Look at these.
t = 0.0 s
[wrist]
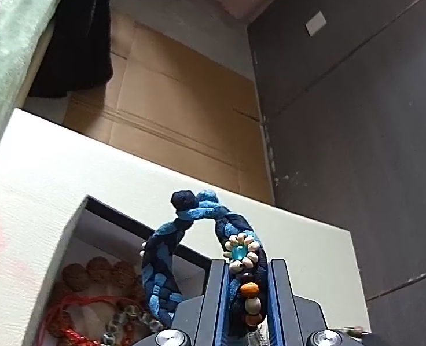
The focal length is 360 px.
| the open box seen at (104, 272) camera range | 8.6 inches. |
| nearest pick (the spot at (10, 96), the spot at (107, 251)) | The spot at (107, 251). |
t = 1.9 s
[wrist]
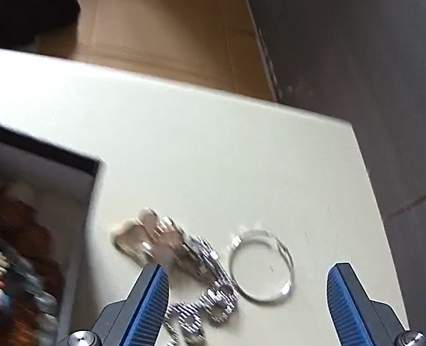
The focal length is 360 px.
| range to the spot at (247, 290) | 8.8 inches. |
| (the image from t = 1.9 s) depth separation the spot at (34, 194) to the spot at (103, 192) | 1.6 inches. |
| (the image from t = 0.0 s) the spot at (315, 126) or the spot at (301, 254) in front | The spot at (301, 254). |
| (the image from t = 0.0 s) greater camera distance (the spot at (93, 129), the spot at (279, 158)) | The spot at (279, 158). |
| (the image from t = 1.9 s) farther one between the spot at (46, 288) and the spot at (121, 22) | The spot at (121, 22). |
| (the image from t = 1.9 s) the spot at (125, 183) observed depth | 8.6 inches. |
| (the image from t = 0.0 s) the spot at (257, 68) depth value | 57.9 inches. |
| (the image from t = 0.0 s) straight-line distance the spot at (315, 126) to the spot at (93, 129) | 25.8 inches. |
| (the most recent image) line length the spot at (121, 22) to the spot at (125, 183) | 32.3 inches. |
